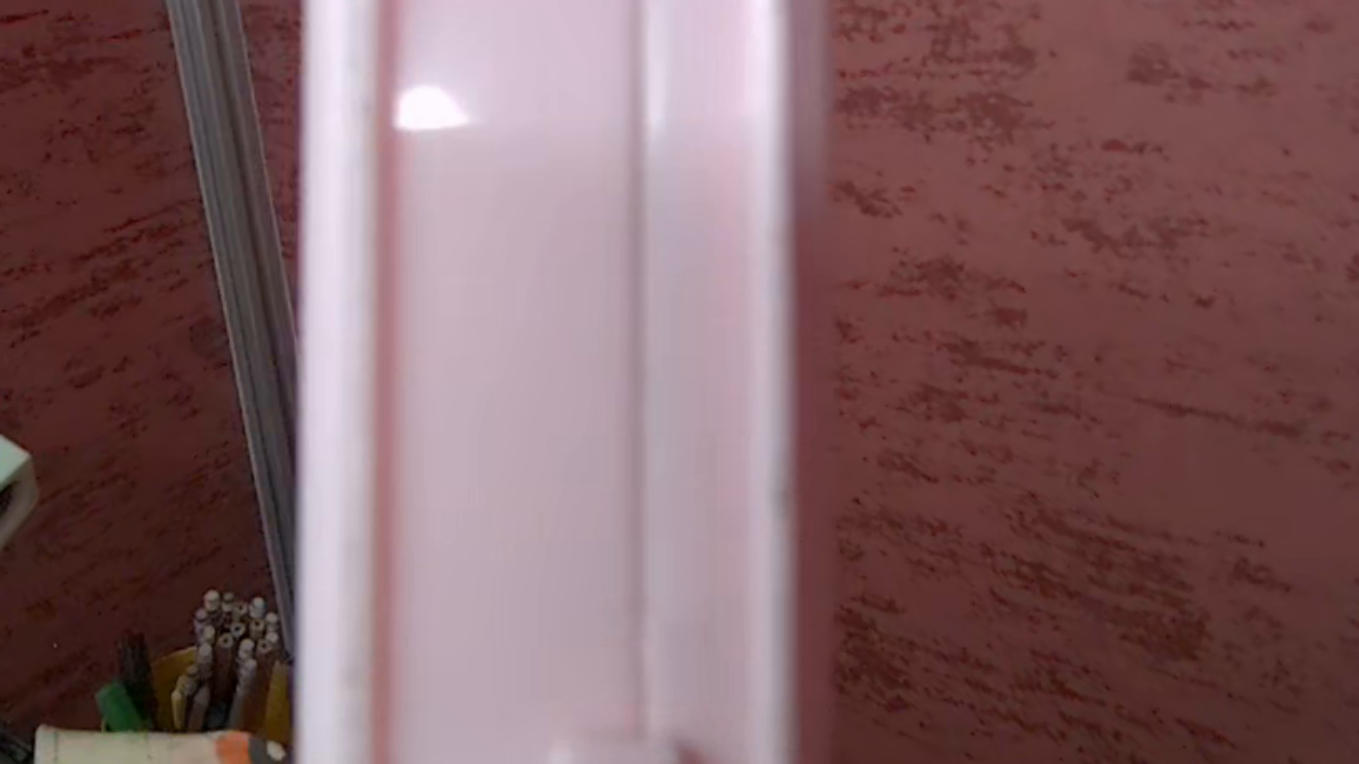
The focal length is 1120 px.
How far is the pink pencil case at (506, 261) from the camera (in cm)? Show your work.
True span ≈ 2.6 cm
Edges: (298, 261), (815, 261)
Apparent span = 815 - 298 = 517 px
Depth = focal length * true span / apparent span = 1120 * 2.6 / 517 = 5.6 cm
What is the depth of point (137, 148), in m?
0.73
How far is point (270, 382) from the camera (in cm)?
80.8
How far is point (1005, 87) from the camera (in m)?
0.43
